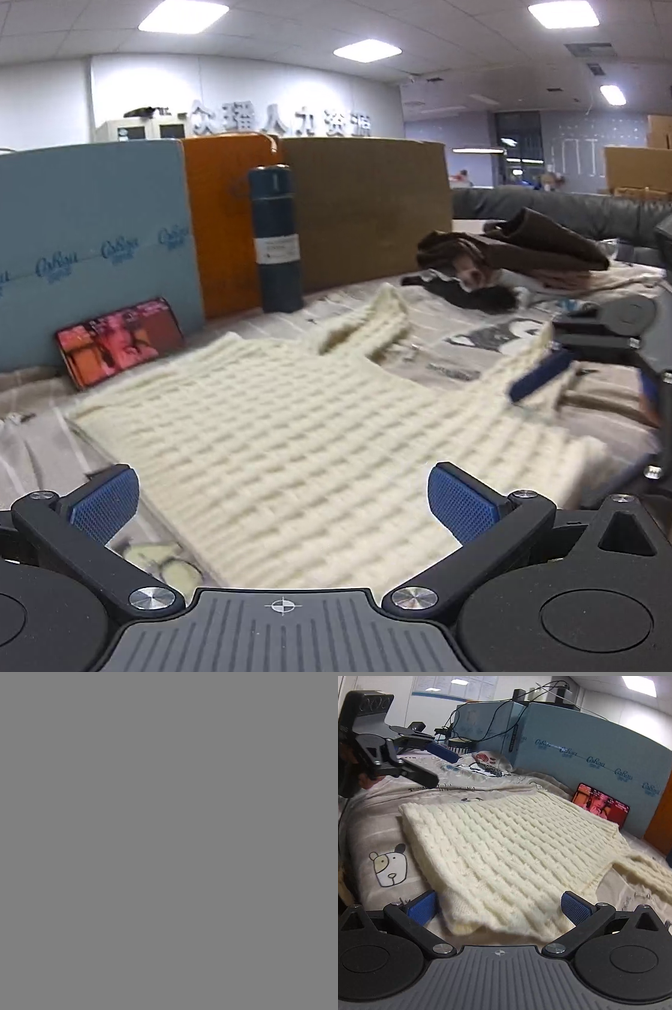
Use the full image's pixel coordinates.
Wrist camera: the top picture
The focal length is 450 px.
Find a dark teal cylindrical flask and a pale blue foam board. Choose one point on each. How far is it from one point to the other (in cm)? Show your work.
Dark teal cylindrical flask: at (275, 239), depth ~ 61.6 cm
Pale blue foam board: at (7, 281), depth ~ 38.9 cm
Gap across the image ~ 28.3 cm
Depth gap = 61.6 - 38.9 = 22.7 cm
Total distance = sqrt(gap across the image**2 + depth gap**2) = sqrt(28.3**2 + 22.7**2) = 36.3 cm
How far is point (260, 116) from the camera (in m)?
3.940
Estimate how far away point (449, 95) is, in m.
4.974
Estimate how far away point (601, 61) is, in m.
3.192
